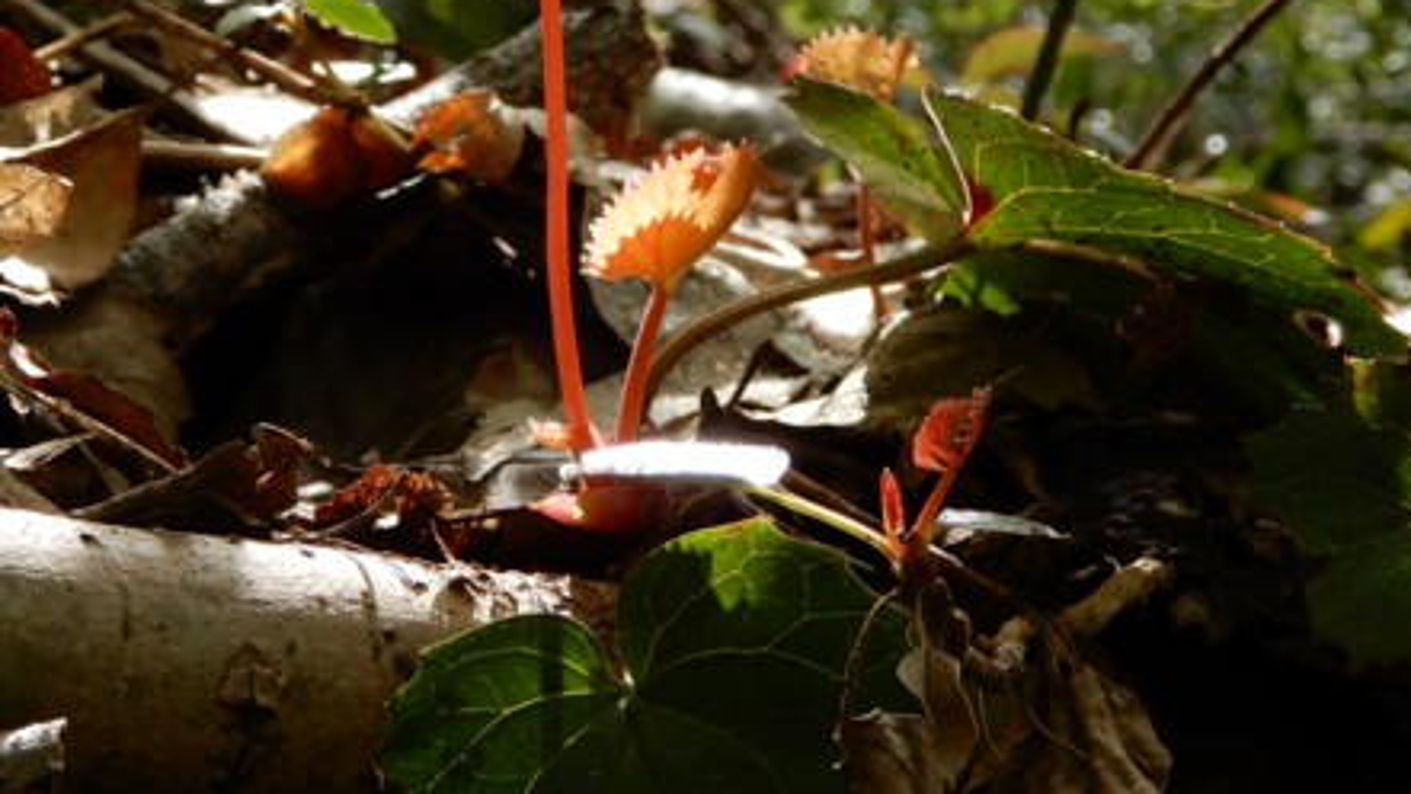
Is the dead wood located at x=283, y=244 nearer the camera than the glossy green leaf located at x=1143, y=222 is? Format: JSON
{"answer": false}
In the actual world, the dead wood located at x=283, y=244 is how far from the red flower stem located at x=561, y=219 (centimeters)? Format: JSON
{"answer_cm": 9.5}
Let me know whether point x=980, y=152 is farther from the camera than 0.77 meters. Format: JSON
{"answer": false}
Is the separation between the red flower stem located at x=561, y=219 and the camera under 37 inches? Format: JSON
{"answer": true}
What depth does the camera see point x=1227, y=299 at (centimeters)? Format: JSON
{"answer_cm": 47.7}
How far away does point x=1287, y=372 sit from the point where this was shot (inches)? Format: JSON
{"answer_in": 18.6}
